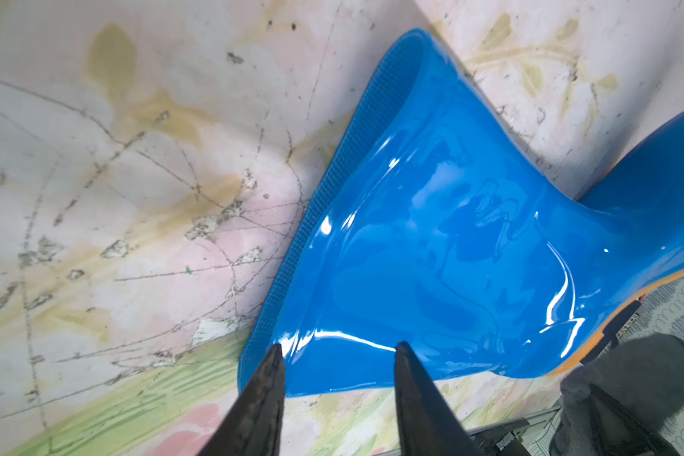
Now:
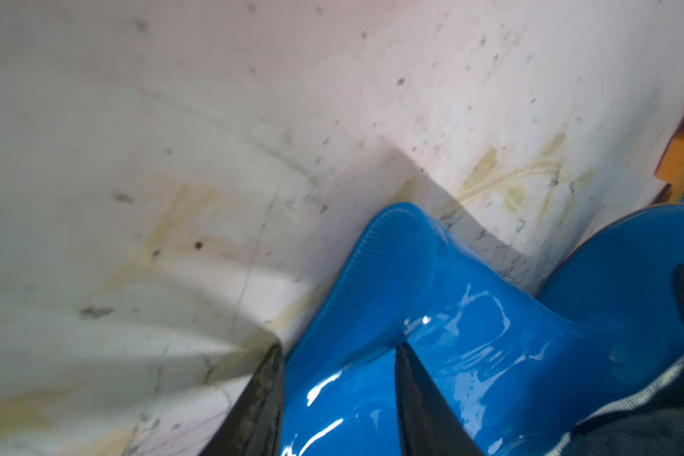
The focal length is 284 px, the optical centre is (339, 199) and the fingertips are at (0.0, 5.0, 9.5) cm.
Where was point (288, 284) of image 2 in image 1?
[345, 91]
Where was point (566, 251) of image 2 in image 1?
[594, 173]
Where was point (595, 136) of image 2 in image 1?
[613, 34]
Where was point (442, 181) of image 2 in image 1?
[463, 33]
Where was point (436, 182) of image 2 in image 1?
[458, 32]
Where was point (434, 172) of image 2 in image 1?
[456, 21]
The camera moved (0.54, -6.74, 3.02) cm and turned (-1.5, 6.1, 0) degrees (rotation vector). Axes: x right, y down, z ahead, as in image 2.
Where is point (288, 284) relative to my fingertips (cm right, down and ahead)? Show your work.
Same point in image 1: (345, 91)
Lens distortion: small
With the camera's turn undone = (345, 91) rotated by (1.5, -6.1, 0) degrees = (315, 82)
Shift in y = 82 - 284 = -202 px
Pixels from centre = 82 - 199 = -117 px
Depth = (focal length * move down - pixels from centre * move ahead) / shift = (284 * (-6.74) - (-117) * 3.02) / (-202) = (-1914.16 - (-353.34)) / (-202) = -1560.82 / (-202) = 7.7 cm
Right of the camera = (x - centre x) * depth / focal length = (288 - 339) * 7.7 / 284 = -1.4 cm
Down from the camera = (y - centre y) * depth / focal length = (284 - 199) * 7.7 / 284 = 2.3 cm
Offset = (right, down, depth) - fingertips = (-1.4, 2.3, 7.7) - (0.0, 5.0, 9.5) = (-1.4, -2.7, -1.8) cm
Between the fingers? no
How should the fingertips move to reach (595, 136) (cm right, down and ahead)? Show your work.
Same point in image 1: (613, 34)
Lens distortion: small, but non-square pixels can throw off triangulation
Depth by eye ≈ 16.1 cm
Right of the camera ≈ 14.6 cm
Down from the camera ≈ -3.4 cm
Offset = (right, down, depth) - fingertips = (14.6, -3.4, 16.1) - (0.0, 5.0, 9.5) = (14.6, -8.4, 6.6) cm
Between the fingers? no
